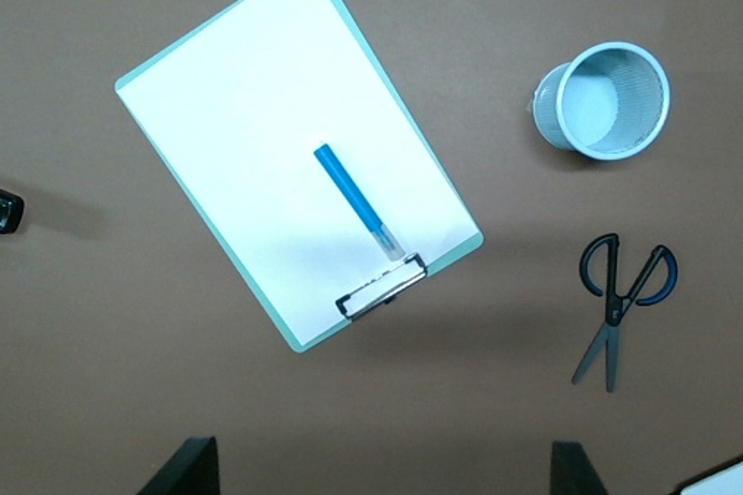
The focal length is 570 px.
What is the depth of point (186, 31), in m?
0.518
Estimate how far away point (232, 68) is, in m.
0.523
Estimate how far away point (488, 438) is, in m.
0.593
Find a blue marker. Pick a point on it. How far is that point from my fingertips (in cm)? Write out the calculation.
Where the fingertips would meet: pixel (389, 456), depth ~ 16.4 cm
Blue marker: pixel (327, 158), depth ~ 52.6 cm
Ahead = object depth - fingertip depth = 52.6 - 16.4 = 36.2 cm
Right of the fingertips ~ -8.2 cm
Down from the fingertips ~ -14.4 cm
Total distance = sqrt(ahead**2 + right**2 + down**2) = sqrt(36.2**2 + (-8.2)**2 + (-14.4)**2) = 39.8 cm
